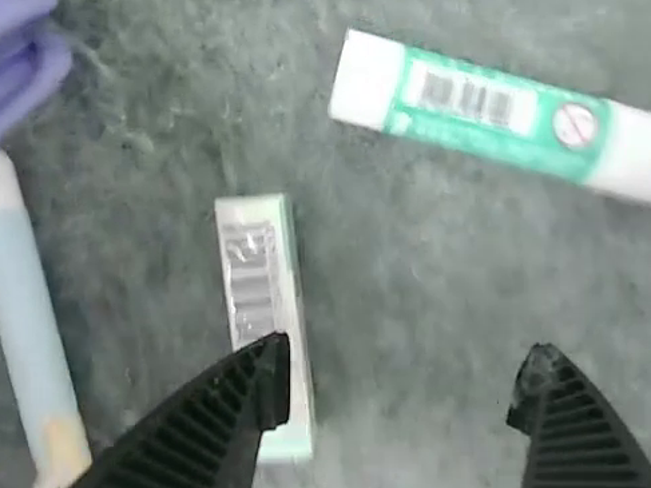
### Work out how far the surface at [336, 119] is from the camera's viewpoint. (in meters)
0.153

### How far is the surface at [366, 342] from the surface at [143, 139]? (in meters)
0.076

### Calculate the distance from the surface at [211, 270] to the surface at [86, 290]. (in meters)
0.031

